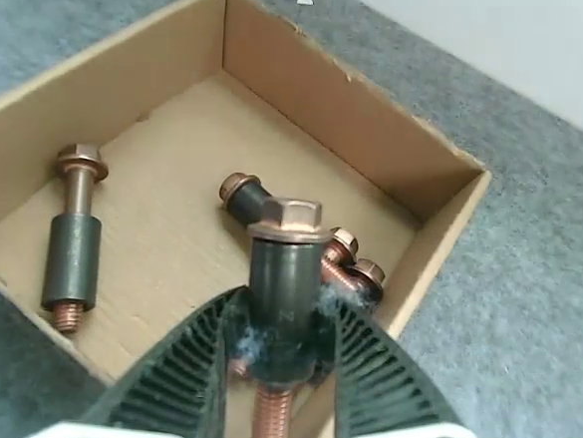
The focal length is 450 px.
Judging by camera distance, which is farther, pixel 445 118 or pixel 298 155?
pixel 445 118

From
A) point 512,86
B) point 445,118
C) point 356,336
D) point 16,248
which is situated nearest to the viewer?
point 356,336

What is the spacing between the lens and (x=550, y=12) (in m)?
0.25

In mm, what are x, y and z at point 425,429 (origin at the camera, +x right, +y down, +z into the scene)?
(22, 35, 75)

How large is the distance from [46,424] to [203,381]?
0.10 meters

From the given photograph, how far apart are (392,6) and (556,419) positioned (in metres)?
0.26

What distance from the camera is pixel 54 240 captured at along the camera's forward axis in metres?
0.17

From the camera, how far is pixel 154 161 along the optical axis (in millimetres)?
211

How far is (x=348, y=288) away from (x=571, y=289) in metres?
0.14

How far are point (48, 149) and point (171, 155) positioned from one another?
52 mm

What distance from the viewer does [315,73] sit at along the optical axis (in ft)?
0.68

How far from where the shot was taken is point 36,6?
244 millimetres

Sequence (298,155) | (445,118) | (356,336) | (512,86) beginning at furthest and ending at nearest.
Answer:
(512,86) > (445,118) > (298,155) > (356,336)

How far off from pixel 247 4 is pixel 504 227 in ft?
0.57

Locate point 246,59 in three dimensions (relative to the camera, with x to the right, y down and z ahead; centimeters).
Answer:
(-2.3, -8.1, 22.8)

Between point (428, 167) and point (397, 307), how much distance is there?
79mm

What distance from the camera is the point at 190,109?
0.23 meters

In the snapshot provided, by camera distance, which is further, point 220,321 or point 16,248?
point 16,248

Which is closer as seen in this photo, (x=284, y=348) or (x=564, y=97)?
(x=284, y=348)

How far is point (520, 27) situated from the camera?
268 mm

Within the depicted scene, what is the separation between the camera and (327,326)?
0.365 ft

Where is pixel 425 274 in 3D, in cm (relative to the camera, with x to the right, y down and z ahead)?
(4.7, 2.0, 15.7)

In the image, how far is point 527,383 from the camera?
20.3cm
